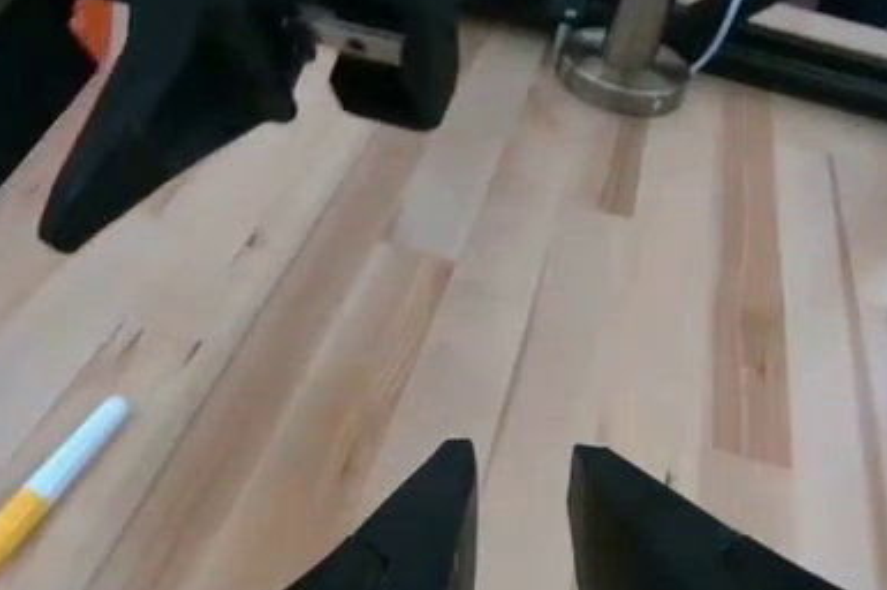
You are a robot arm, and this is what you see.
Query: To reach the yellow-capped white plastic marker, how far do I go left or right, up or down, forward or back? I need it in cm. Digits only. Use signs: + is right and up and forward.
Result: [-17, -9, 13]
